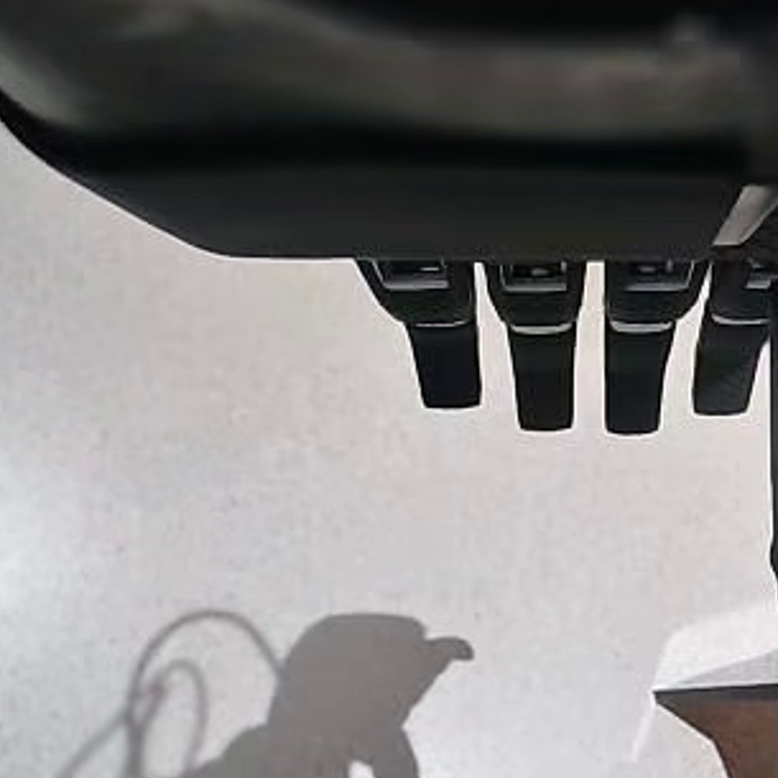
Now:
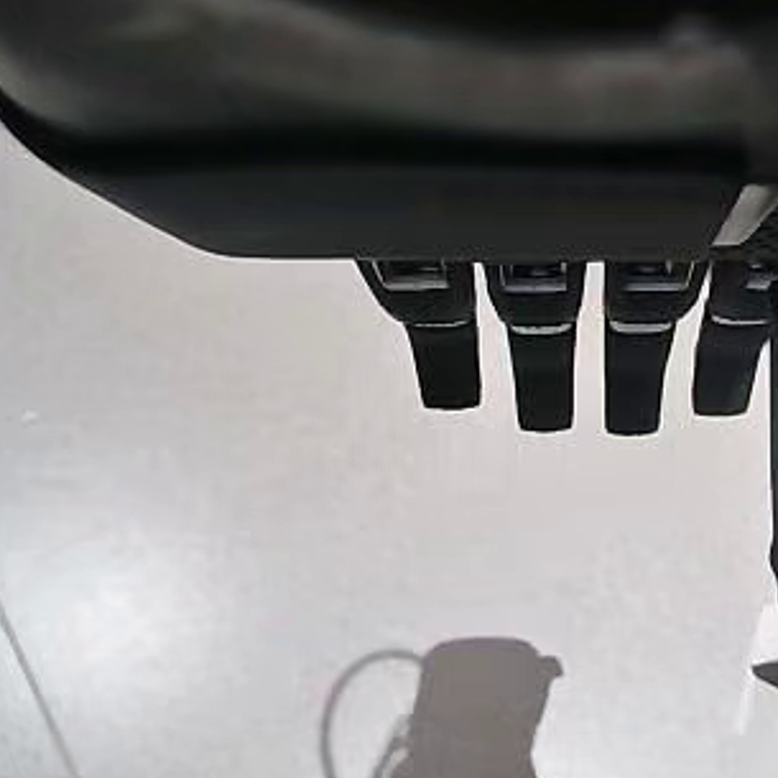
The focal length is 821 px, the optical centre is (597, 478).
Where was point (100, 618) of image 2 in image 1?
out of view
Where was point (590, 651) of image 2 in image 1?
[495, 656]
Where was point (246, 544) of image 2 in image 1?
[131, 498]
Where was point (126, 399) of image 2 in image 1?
[13, 318]
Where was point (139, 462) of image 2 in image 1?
[18, 391]
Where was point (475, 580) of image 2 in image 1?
[383, 569]
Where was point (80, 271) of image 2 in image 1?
out of view
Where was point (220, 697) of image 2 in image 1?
[79, 664]
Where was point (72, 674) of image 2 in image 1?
out of view
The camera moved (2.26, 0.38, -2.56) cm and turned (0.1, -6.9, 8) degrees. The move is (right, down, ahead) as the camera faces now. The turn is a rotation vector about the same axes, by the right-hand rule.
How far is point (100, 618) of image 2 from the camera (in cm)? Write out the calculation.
Same point in image 1: out of view, so can't triangulate
Depth ≈ 60.9 cm
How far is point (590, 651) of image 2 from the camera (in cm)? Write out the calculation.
Same point in image 1: (495, 656)
Lens distortion: small
Corrected for the turn = (495, 656) rotated by (-0.1, 6.9, -8) degrees = (620, 662)
Disparity in x = 620 - 590 = 30 px
Pixels from centre = 620 - 597 = 23 px
Depth = (focal length * move right - pixels from centre * move ahead) / disparity = (821 * 2.26 - 23 * (-2.56)) / 30 = (1855.46 - (-58.88)) / 30 = 1914.34 / 30 = 63.8 cm
